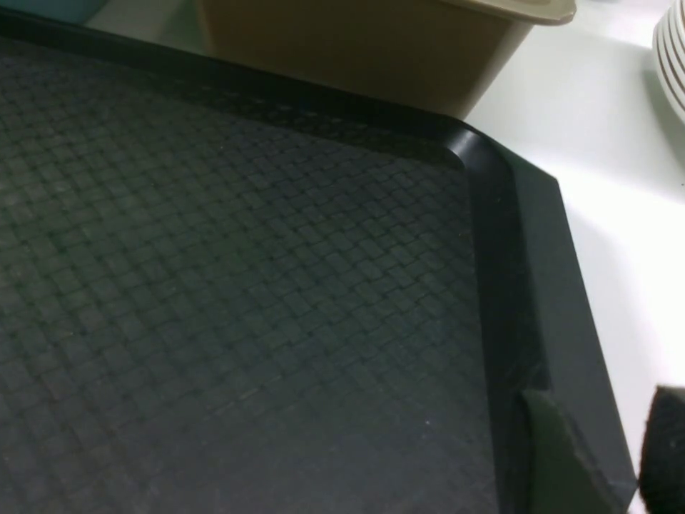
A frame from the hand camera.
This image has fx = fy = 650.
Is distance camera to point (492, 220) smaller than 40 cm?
yes

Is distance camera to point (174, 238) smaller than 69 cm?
yes

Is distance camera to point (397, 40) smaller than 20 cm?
no

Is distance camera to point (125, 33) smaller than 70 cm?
yes

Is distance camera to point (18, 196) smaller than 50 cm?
yes

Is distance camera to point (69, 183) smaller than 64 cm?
yes

